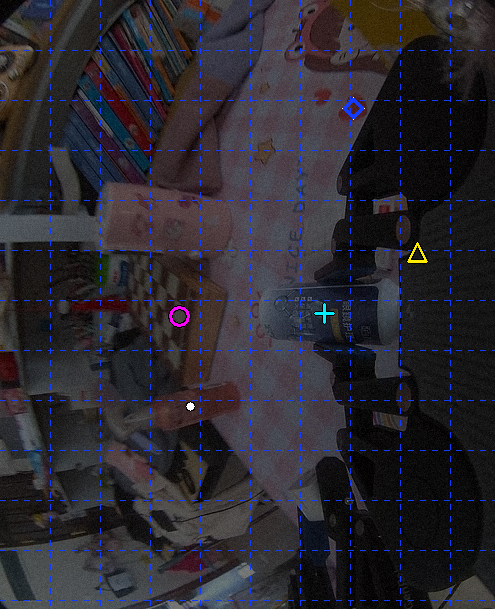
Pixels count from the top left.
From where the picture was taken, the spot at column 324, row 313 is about 12.2 cm away.
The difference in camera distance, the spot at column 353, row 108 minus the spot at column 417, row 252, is 16.4 cm.
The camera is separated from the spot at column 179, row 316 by 37.4 cm.
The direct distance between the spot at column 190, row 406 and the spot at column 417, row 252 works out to 31.0 cm.
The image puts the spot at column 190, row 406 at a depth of 31.5 cm.
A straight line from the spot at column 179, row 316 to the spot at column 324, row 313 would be 28.3 cm long.
